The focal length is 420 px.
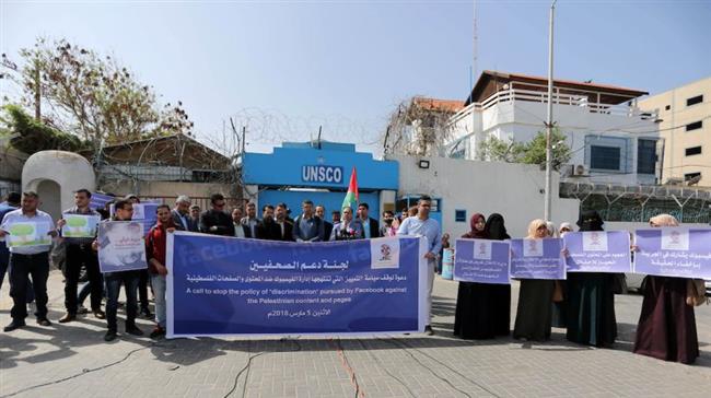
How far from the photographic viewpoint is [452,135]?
896 inches

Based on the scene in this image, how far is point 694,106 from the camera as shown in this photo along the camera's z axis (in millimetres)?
42719

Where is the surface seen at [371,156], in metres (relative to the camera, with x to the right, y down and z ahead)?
(0.55, -1.46, 14.51)

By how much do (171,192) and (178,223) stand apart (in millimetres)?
7324

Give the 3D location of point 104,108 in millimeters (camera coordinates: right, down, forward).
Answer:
(-11818, -4248, 19734)

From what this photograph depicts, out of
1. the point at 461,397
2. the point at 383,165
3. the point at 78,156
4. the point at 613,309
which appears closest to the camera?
the point at 461,397

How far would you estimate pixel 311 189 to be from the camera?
1410cm

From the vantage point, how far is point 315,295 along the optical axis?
5.19 meters

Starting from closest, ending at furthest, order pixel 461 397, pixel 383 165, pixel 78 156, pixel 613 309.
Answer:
1. pixel 461 397
2. pixel 613 309
3. pixel 78 156
4. pixel 383 165

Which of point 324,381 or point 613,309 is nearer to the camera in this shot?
point 324,381

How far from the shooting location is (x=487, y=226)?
5.94 meters

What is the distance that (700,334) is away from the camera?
21.0 ft

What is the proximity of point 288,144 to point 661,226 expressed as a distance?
37.4 feet

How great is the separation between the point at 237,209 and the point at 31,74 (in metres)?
16.9

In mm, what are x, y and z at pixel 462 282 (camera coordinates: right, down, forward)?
(1467, 1151, 5766)

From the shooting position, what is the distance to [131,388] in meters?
3.80

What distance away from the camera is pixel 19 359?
4535mm

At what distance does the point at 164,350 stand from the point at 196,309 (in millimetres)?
541

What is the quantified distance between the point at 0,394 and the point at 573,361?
5735mm

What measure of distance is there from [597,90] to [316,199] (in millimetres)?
23239

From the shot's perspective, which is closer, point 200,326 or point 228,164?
point 200,326

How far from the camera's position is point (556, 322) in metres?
6.04

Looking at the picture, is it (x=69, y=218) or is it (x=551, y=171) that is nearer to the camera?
(x=69, y=218)
